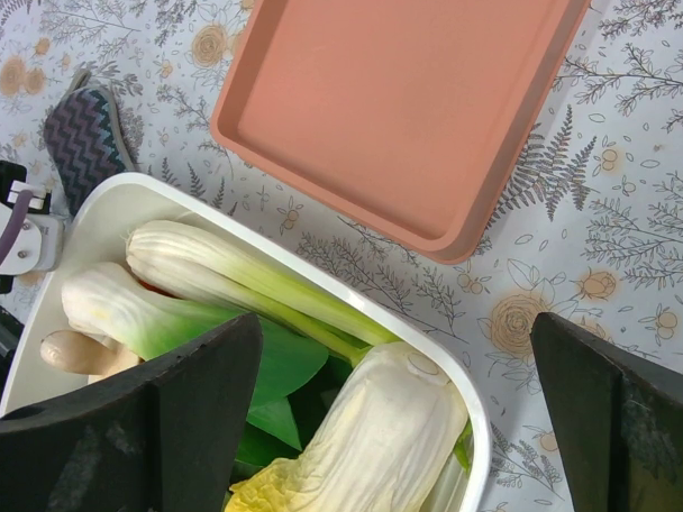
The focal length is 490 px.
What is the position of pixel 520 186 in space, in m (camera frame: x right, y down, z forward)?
(0.122, -0.047, 0.320)

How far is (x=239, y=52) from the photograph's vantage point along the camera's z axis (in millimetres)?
394

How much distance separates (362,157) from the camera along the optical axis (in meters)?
0.361

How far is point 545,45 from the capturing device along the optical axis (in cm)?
28.5

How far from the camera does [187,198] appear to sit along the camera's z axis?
1.133 ft

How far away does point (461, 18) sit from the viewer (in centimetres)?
33.5

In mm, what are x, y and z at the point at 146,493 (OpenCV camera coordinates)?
(-33, 41, 87)

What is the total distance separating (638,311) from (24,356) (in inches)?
17.99

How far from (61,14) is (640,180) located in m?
0.600

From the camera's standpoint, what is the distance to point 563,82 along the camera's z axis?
31.3 cm

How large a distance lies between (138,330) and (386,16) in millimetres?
291

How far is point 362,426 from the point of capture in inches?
10.13

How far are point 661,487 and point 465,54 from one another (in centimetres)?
31.6

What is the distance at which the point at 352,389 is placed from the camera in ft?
0.889

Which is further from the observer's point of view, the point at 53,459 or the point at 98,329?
the point at 98,329

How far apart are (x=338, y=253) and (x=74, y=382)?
262 millimetres

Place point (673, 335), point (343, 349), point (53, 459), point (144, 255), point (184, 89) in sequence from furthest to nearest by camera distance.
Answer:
point (184, 89) → point (144, 255) → point (343, 349) → point (673, 335) → point (53, 459)

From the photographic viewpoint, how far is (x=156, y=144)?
1.574 ft

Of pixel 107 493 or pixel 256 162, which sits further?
pixel 256 162

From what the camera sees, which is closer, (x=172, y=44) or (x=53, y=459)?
(x=53, y=459)

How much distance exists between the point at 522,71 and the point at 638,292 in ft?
0.531

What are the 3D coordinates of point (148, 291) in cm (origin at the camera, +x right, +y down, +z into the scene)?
(-14.7, 2.8, 39.3)

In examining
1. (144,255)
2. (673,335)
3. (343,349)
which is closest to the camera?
(673,335)
